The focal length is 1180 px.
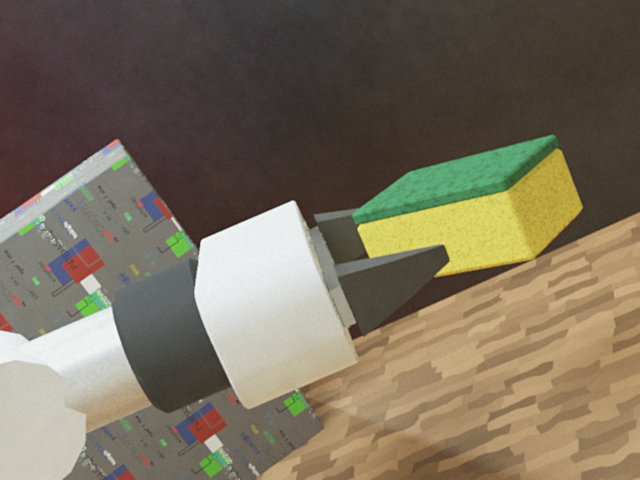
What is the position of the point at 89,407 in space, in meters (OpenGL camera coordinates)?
(-0.104, -0.076, -0.535)

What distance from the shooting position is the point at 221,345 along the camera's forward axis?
1.585ft

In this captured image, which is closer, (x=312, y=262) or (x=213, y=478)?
(x=312, y=262)

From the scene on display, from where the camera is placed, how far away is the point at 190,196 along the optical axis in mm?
1031

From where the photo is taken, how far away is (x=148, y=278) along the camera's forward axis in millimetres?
545

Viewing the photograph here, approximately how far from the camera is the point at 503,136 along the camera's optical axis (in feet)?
3.155

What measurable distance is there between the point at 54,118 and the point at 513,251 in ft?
1.971

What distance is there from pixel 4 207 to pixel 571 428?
640mm

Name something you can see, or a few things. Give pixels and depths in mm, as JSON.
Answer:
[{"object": "sponge", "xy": [476, 207], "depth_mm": 514}]

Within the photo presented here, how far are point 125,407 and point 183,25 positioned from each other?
486 millimetres

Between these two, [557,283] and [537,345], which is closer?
[537,345]

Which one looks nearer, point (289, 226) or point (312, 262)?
point (312, 262)

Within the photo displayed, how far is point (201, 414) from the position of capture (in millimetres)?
705

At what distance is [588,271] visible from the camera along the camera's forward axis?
70.7 cm

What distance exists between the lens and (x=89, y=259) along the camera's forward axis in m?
0.666

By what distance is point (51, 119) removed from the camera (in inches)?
39.97

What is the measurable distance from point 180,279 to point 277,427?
21.3 centimetres

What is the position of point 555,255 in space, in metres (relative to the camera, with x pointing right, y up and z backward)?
(0.149, -0.010, -0.747)
